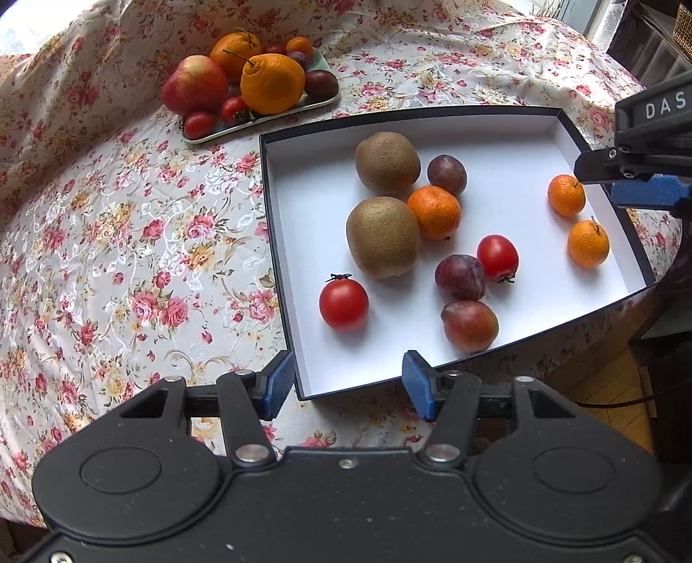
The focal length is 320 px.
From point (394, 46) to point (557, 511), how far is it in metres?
0.508

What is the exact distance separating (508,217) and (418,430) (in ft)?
0.639

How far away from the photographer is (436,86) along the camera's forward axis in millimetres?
326

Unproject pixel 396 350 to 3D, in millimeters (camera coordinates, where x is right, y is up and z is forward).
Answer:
(34, -48, 225)

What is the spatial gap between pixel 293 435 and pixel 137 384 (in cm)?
13.8

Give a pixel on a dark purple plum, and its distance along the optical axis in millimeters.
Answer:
(446, 174), 243 millimeters

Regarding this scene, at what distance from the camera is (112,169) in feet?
0.975

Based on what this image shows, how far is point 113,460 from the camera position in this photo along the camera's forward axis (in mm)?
47

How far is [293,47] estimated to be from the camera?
0.323 meters

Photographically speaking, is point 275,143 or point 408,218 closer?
point 408,218

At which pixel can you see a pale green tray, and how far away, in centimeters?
(320, 104), 30.4 centimeters

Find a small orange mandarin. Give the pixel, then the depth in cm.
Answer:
[434,212], 22.7 cm

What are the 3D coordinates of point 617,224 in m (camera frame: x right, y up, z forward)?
(0.267, 0.058, 0.235)

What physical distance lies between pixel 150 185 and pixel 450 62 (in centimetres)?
40.4

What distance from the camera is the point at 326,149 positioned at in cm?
27.8

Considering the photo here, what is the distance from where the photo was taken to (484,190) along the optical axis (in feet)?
0.883

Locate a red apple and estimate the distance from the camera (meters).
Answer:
(195, 85), 0.261 meters

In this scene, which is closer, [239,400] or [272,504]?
[272,504]

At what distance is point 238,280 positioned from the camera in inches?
9.69

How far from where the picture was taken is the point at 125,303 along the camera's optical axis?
23.9cm

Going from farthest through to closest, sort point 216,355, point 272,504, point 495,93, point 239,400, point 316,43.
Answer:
point 316,43
point 495,93
point 216,355
point 239,400
point 272,504

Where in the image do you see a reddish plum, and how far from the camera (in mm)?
(469,325), 202 mm

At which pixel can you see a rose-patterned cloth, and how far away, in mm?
[130,243], 261 mm
